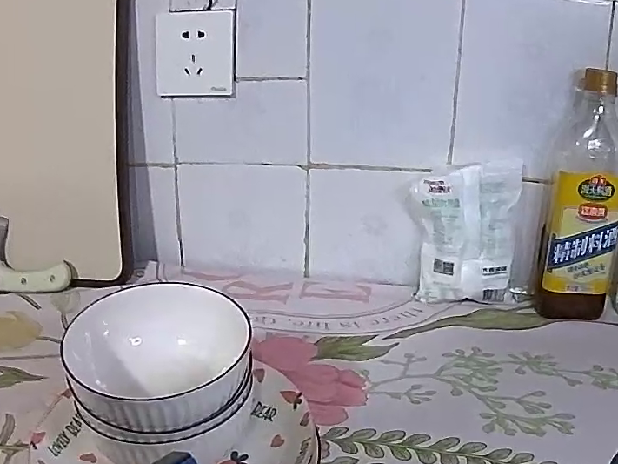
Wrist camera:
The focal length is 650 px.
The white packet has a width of 95 mm.
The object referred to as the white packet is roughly 137 mm long.
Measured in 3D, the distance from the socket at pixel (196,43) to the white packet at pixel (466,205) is 330 mm.
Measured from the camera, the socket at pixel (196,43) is 609 mm away.
